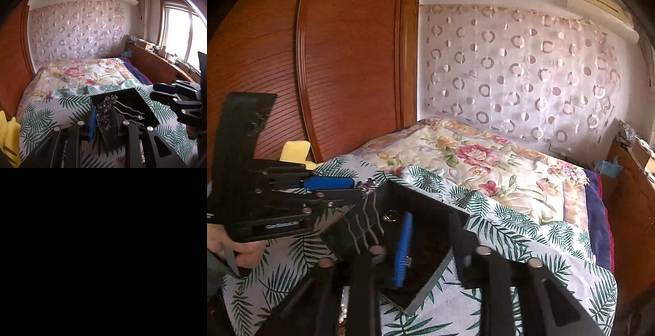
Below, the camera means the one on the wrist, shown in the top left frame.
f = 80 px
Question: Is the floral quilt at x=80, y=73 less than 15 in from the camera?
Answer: Nope

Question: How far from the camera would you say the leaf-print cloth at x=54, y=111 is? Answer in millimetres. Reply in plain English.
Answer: The leaf-print cloth at x=54, y=111 appears at a camera distance of 199 mm.

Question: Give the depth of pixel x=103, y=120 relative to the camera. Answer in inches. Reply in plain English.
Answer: Pixel x=103, y=120 appears at a camera distance of 4.7 in.

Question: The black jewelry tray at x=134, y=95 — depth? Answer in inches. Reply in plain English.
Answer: The black jewelry tray at x=134, y=95 lies at roughly 8.3 in from the camera.

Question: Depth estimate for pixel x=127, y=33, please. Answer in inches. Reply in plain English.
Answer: Pixel x=127, y=33 appears at a camera distance of 66.1 in.

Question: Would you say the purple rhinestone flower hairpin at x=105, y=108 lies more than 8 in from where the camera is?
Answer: Nope

